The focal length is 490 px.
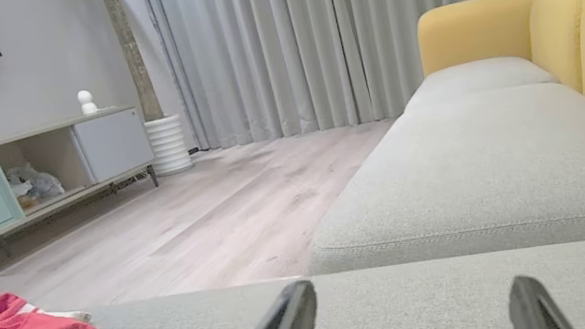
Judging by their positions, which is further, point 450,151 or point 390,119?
point 390,119

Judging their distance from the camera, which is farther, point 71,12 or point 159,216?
point 71,12

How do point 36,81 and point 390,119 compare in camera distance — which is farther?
point 390,119

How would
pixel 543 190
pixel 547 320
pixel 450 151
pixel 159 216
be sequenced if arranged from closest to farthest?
pixel 547 320
pixel 543 190
pixel 450 151
pixel 159 216

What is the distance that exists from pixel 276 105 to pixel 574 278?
3.735m

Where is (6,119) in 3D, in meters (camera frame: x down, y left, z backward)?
(-0.201, 1.393, -2.848)

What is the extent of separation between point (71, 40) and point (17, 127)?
28.68 inches

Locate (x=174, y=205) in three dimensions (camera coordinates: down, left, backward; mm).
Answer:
(220, 581, -2654)

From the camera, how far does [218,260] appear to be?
67.66 inches

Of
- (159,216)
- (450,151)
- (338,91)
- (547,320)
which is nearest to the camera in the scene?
(547,320)

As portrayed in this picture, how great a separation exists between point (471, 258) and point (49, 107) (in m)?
3.075

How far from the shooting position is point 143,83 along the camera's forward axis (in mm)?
3580

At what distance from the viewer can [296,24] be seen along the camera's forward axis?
3.802 m

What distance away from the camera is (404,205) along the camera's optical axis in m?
0.668

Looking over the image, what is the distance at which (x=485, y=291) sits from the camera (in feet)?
1.117

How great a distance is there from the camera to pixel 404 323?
0.323 meters

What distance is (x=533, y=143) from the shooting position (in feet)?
2.456

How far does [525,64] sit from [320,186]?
104.0 centimetres

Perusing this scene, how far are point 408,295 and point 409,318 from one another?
41mm

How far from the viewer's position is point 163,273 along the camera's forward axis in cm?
174.6

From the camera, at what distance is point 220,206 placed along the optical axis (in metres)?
2.422

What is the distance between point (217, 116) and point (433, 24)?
200.1 cm

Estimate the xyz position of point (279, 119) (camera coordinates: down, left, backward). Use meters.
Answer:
(-0.340, 0.081, -4.028)
